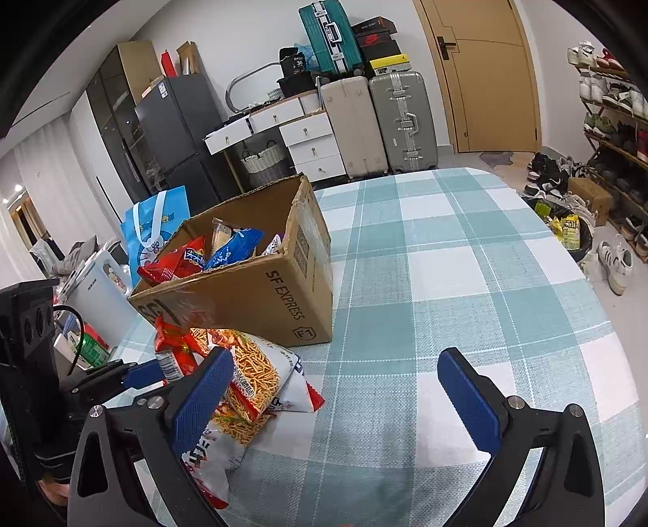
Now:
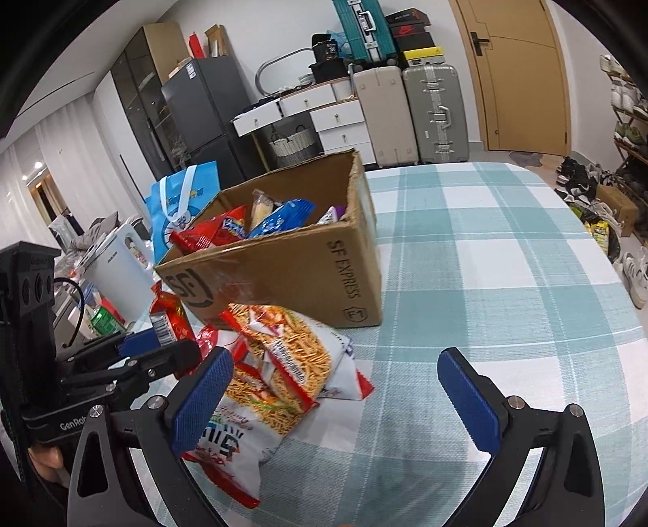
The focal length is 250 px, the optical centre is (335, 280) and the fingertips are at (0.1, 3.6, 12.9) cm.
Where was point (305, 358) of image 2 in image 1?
[253, 375]
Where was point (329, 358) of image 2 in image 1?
[277, 374]
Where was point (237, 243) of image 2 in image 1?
[193, 276]
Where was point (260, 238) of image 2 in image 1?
[210, 271]
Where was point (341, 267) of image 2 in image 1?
[281, 293]
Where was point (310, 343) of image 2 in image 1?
[258, 362]
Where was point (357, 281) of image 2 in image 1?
[298, 305]
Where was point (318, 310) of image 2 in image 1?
[270, 331]
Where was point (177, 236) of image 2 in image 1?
[143, 270]
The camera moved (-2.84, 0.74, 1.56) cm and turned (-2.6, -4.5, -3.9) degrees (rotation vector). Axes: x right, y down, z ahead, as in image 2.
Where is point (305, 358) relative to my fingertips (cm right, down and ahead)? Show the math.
Same point in image 1: (253, 375)
Lens distortion: too large to triangulate
Depth: about 13.3 cm
Right of the camera: about -1.7 cm
Down from the camera: about 4.4 cm
Offset = (right, down, depth) - fingertips = (-1.7, 4.4, 13.3) - (0.1, 3.6, 12.9) = (-1.8, 0.8, 0.4) cm
Is that point where the fingertips would close? yes
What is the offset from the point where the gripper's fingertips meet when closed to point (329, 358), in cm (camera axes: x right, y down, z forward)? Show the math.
Same point in image 1: (277, 374)
Lens distortion: too large to triangulate
Depth: about 14.2 cm
Right of the camera: about -0.3 cm
Down from the camera: about 4.6 cm
Offset = (right, down, depth) - fingertips = (-0.3, 4.6, 14.2) - (0.1, 3.6, 12.9) = (-0.4, 1.0, 1.3) cm
Is that point where the fingertips would close? maybe
